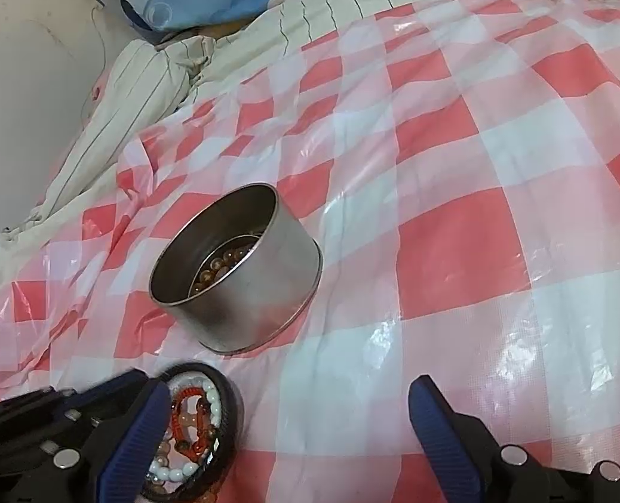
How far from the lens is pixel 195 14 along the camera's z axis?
816 millimetres

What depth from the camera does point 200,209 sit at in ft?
1.054

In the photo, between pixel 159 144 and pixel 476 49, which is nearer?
pixel 476 49

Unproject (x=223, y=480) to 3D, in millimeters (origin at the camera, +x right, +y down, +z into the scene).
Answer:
(-41, 108, 147)

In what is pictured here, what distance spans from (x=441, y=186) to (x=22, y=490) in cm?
20.7

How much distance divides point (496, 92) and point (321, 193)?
143mm

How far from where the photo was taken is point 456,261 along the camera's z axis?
0.486 feet

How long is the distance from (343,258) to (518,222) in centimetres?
9.6

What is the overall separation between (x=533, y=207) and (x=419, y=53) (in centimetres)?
24.4

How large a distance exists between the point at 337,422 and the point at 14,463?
0.147m

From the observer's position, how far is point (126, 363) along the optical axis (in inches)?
9.23

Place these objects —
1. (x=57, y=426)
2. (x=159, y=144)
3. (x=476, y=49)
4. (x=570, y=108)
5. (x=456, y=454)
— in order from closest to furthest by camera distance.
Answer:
(x=456, y=454) < (x=57, y=426) < (x=570, y=108) < (x=476, y=49) < (x=159, y=144)

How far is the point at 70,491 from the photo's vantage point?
0.053 m

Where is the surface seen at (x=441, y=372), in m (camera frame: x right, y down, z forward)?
(0.049, 0.044, 0.126)

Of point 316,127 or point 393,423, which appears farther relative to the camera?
point 316,127

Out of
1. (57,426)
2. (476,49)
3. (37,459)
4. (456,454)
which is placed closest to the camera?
(456,454)

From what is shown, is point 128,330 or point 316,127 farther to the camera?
point 316,127

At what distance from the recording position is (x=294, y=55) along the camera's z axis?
0.471 m

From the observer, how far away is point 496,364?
11.5 cm

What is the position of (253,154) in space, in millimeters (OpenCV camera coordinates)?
(-56, -99, 360)

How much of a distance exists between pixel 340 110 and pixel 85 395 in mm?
296

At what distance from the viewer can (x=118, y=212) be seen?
0.487m

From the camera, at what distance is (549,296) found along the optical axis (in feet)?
0.378
